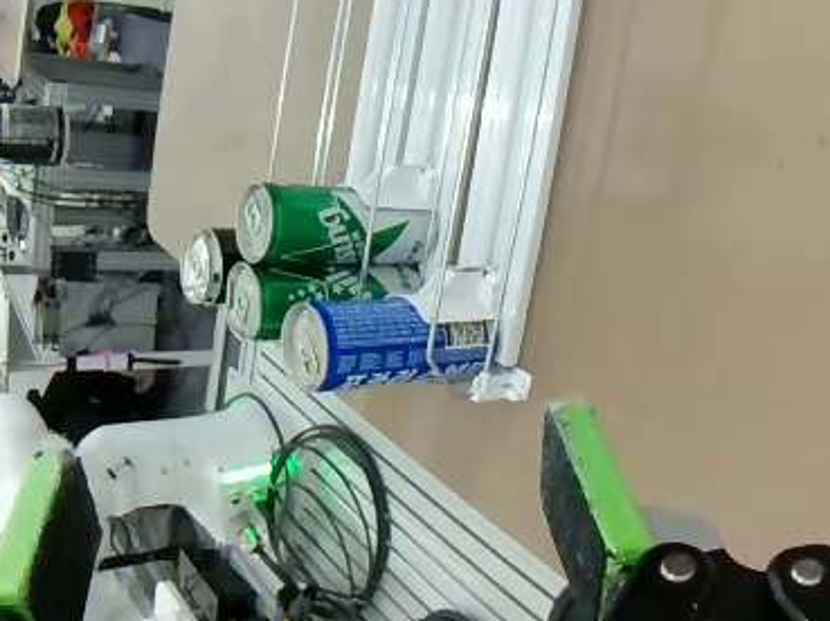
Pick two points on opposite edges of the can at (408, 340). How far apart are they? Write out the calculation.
Real span ≈ 13.1 cm
Opposite edges: (282, 348), (490, 336)
Span in the image = √((490 − 282)² + (348 − 336)²) = 208 px
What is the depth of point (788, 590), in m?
0.090
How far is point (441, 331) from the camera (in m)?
0.492
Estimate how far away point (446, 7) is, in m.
0.576
